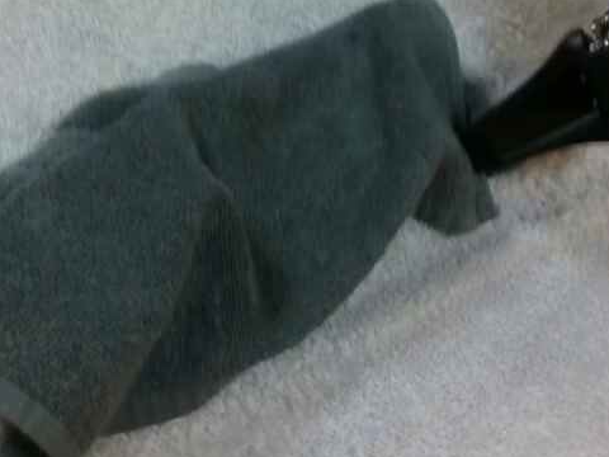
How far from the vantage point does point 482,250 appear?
0.360m

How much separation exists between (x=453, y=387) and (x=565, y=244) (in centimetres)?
9.8

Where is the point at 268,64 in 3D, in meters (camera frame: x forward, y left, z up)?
(0.323, 0.015, 0.068)

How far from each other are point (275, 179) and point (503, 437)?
0.151 m

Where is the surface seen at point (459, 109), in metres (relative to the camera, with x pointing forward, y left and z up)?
(0.353, -0.070, 0.054)

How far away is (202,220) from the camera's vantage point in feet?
0.938

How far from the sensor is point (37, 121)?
30.2cm

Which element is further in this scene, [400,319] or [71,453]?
[400,319]

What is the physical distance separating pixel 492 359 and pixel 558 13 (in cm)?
18.8

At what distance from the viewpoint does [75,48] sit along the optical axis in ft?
1.035

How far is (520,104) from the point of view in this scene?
32.7 cm

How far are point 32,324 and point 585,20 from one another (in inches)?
12.58

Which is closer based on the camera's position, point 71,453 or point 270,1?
point 71,453

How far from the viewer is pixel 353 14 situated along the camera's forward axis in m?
0.353

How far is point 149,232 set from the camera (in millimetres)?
275

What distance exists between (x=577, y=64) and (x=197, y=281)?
0.169 meters

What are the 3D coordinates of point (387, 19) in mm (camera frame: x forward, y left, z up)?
(345, -37, 92)

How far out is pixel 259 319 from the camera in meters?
0.297

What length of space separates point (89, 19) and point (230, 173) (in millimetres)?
89

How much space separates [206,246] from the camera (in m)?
0.287
